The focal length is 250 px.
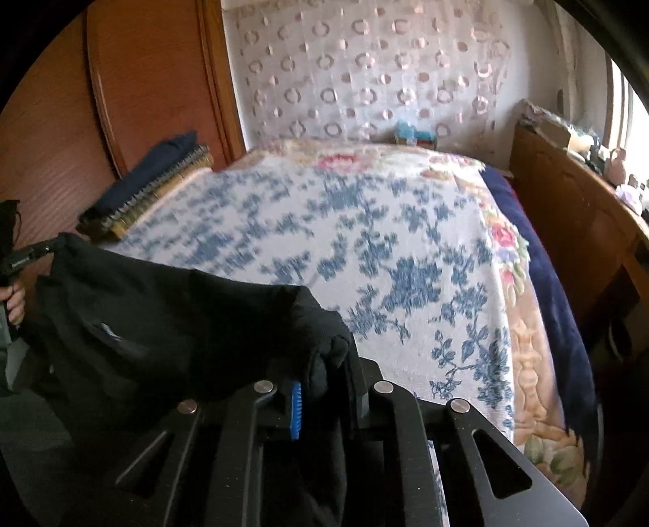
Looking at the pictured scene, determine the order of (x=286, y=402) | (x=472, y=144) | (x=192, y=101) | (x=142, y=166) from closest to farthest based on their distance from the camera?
(x=286, y=402) → (x=142, y=166) → (x=192, y=101) → (x=472, y=144)

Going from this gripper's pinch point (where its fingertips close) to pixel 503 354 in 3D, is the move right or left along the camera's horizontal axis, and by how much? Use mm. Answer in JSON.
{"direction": "right", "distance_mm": 139}

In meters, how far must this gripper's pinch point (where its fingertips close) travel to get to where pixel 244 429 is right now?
0.076

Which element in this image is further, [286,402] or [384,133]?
[384,133]

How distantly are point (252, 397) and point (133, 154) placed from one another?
3.491 ft

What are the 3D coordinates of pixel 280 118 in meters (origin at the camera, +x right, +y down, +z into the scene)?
(-0.377, -1.377, 1.859)

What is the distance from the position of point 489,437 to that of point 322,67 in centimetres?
220.5

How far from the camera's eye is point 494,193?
0.921 meters

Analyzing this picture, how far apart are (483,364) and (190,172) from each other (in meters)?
0.567

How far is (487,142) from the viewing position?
4.938ft

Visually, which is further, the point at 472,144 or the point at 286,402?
the point at 472,144

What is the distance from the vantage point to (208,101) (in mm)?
979

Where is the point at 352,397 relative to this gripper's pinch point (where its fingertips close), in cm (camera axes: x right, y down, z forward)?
(0.8, 0.2, -5.5)

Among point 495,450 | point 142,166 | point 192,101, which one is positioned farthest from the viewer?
point 192,101

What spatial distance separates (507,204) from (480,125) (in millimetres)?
1144

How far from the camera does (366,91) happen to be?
154.5 cm

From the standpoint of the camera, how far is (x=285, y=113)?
1823 millimetres

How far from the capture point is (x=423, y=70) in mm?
1293

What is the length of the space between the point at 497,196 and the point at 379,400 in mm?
1208

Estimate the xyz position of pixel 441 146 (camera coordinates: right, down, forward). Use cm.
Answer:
(94.8, -104.4, 167.7)

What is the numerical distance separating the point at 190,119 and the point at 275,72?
1.165 meters

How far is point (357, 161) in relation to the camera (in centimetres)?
117.8

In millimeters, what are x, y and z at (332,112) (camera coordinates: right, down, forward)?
(73, -1334, 1743)

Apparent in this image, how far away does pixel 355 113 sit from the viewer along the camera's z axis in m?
1.704

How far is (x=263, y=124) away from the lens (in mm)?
1930

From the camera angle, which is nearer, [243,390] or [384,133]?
[243,390]

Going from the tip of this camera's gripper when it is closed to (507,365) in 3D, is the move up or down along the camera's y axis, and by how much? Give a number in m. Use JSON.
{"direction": "down", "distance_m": 0.032}
